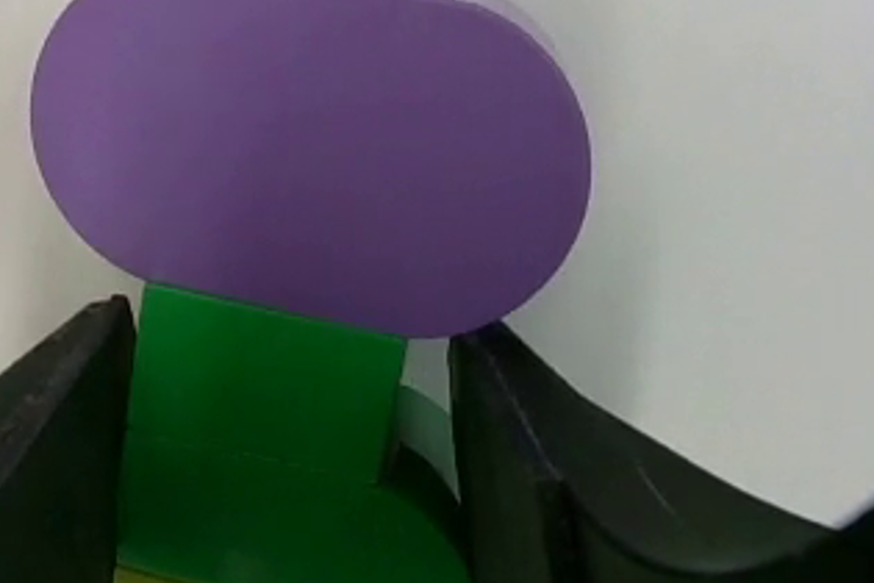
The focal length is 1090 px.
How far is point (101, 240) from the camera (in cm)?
12.4
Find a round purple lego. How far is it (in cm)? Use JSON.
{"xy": [281, 137], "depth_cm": 11.7}
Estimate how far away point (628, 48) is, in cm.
16.3
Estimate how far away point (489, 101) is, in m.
0.115
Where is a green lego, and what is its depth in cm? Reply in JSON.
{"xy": [237, 378], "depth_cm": 12.6}
